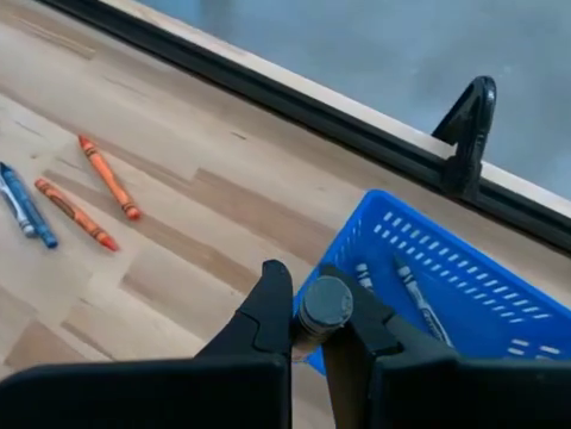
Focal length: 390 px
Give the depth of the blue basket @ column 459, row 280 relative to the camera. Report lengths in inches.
10.8 inches.

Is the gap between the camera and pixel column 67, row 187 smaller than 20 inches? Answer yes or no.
Yes.

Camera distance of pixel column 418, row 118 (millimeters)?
1260 millimeters.

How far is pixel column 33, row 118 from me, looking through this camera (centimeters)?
33.3 centimeters.

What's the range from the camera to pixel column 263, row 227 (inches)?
12.0 inches.

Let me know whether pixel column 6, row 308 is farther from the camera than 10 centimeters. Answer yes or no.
Yes.

